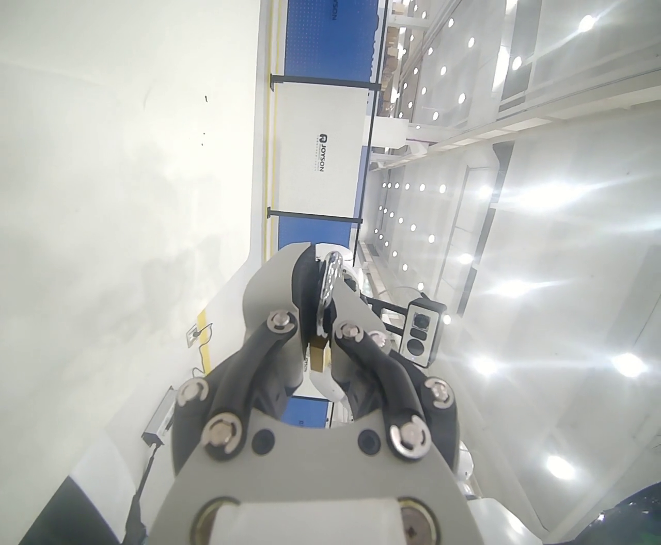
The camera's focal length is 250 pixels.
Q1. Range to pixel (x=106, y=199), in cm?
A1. 20.2 centimetres

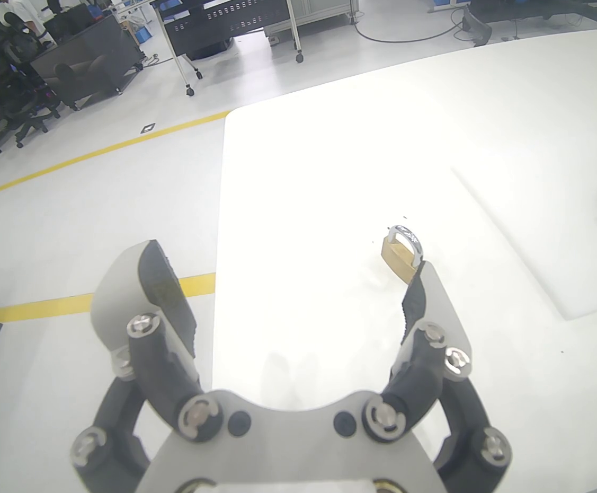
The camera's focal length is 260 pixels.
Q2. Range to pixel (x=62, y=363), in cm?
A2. 109.4 centimetres

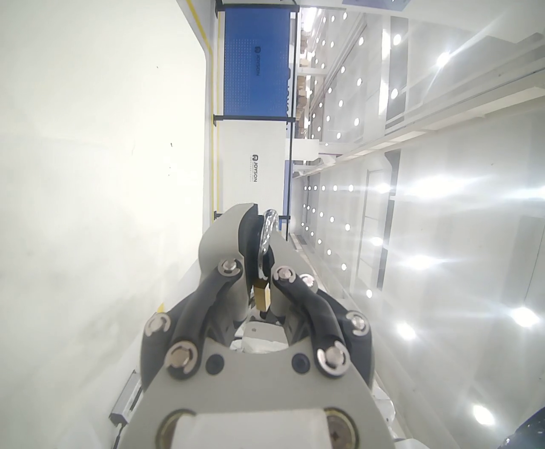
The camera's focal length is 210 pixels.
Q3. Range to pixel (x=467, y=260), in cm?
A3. 290.5 centimetres

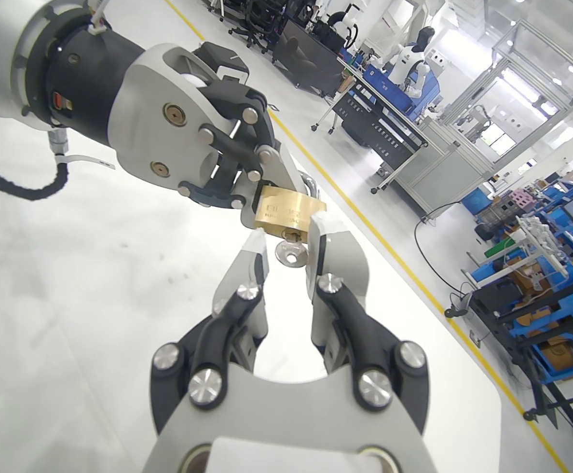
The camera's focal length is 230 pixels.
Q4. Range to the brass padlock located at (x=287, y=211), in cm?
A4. 14.3 centimetres

